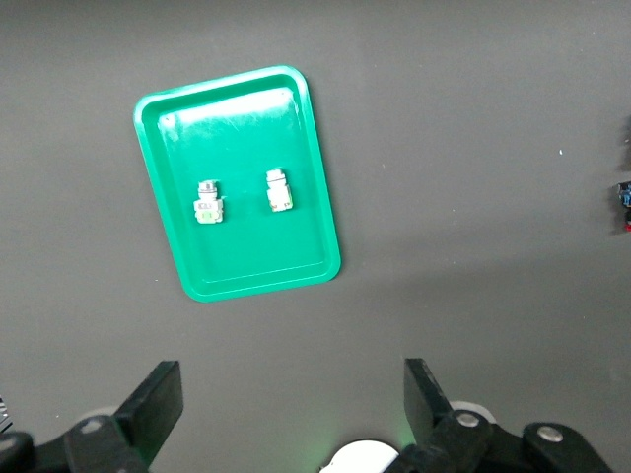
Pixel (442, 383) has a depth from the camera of 0.68 metres.
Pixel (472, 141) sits 0.57 metres from the camera.
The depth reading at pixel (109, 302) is 0.67 metres.
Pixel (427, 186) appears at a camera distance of 0.59 metres.
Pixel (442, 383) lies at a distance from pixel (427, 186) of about 0.35 metres.
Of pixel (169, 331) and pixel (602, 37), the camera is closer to pixel (602, 37).
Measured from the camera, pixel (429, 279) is 0.63 metres away.
